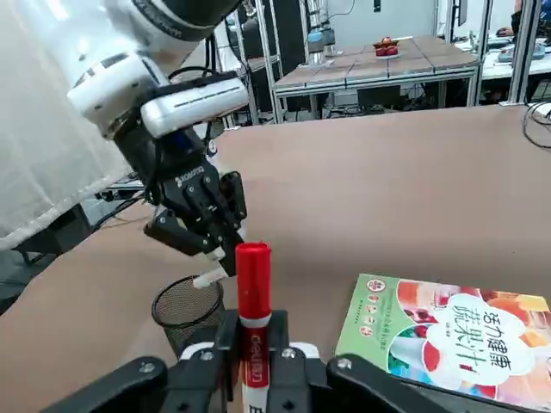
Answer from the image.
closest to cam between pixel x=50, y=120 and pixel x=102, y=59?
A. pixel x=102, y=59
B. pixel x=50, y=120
A.
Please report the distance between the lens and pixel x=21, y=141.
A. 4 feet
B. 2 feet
A.
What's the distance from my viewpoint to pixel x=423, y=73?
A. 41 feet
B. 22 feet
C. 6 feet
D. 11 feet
C.
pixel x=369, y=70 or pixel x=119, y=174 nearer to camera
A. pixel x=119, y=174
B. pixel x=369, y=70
A.
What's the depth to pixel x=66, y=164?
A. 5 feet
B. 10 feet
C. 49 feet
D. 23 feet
A.
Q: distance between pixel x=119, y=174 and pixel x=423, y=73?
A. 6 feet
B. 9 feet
A.
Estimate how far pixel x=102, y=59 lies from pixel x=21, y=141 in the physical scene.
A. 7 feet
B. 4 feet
B.
